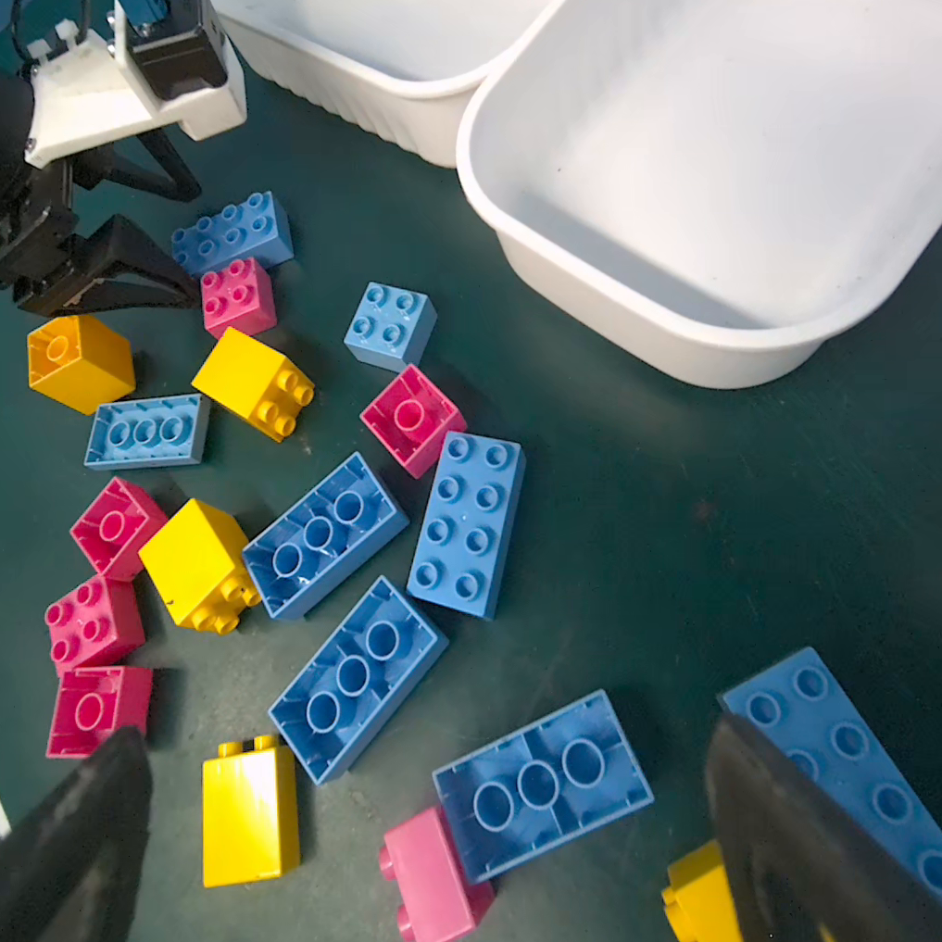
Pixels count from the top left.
Using column numbers that increase to the right, is the column of the pink lego at pixel (413, 414) the smaller number compared with the yellow brick at pixel (253, 380)?

no

Putting the pink lego at pixel (413, 414) and the yellow brick at pixel (253, 380) in a lunchbox without changing their sideways order in the image, on which side does the yellow brick at pixel (253, 380) end up: left or right?

left

